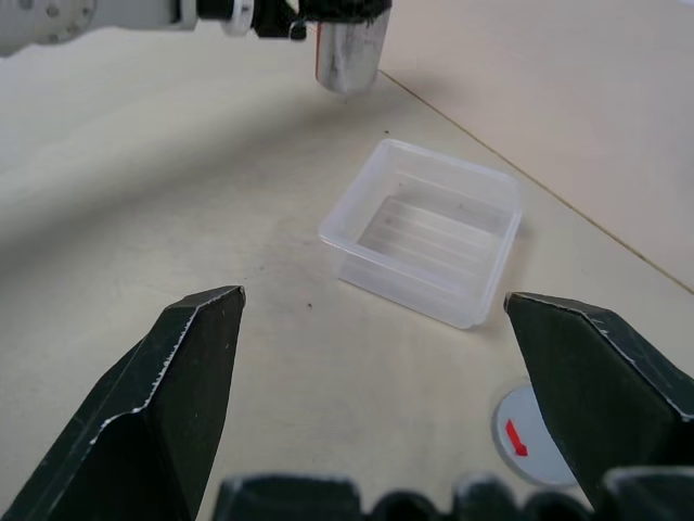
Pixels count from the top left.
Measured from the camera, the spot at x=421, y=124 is 15.4 inches away.
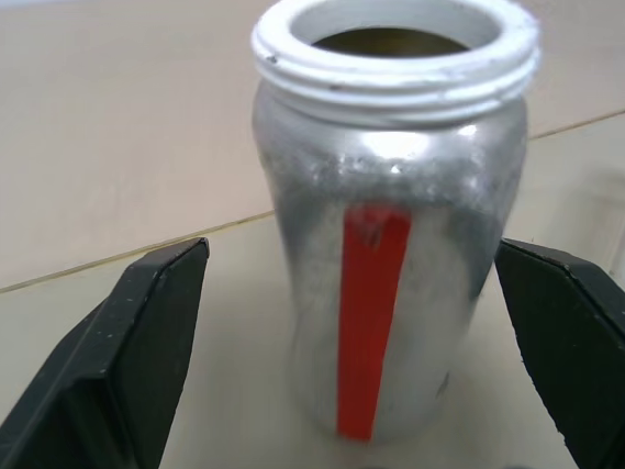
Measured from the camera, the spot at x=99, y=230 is 7.7 inches away.
